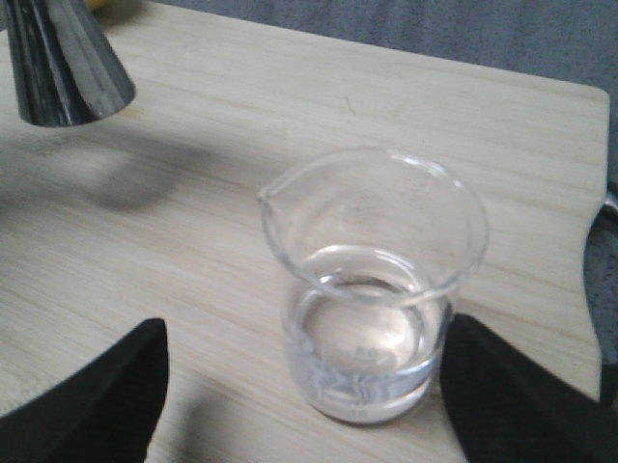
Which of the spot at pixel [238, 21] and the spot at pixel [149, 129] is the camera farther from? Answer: The more distant is the spot at pixel [238, 21].
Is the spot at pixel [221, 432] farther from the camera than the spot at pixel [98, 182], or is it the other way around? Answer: The spot at pixel [98, 182] sits farther back.
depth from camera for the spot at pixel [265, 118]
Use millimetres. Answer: That's 247 mm.
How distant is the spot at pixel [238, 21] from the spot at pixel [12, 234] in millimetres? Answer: Somewhere around 220 mm.
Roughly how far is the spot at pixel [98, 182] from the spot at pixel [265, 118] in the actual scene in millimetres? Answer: Estimated: 87 mm.
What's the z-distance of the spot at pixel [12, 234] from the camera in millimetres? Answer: Approximately 187 mm.
